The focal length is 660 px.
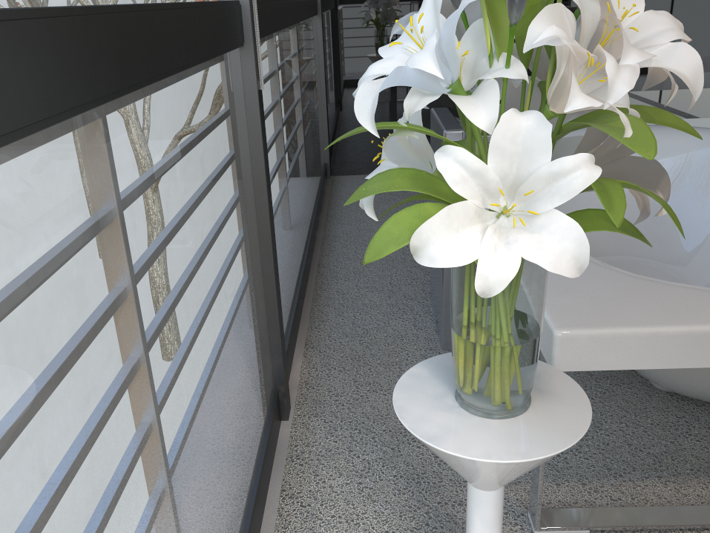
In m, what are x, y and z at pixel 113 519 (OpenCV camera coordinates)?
(-0.60, 0.63, 1.65)

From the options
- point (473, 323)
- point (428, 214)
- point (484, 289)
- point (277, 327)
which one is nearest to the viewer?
point (484, 289)

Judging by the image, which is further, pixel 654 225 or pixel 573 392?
pixel 654 225

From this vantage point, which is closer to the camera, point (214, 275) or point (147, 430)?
point (214, 275)

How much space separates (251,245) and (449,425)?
1.41m

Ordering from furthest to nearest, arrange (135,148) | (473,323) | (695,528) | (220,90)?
(135,148) > (220,90) > (695,528) > (473,323)

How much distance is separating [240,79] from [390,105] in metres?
1.87

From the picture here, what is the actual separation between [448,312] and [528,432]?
113 centimetres

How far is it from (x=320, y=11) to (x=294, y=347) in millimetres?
2418

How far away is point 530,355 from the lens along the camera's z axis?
0.96 meters

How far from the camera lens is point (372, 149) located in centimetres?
421

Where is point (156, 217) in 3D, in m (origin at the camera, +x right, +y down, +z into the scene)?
(-2.53, -0.63, 8.32)

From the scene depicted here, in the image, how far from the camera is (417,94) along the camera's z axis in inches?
31.3

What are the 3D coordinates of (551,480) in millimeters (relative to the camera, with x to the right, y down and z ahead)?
(463, 505, 1561)

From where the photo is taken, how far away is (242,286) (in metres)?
2.43

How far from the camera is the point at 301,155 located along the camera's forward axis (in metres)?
3.85

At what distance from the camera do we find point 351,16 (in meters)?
3.91

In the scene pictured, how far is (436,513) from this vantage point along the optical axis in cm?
148

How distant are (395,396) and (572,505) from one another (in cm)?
68

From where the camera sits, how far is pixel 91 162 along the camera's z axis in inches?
129

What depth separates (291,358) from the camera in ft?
6.82

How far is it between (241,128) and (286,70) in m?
1.30

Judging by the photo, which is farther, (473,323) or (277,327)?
(277,327)
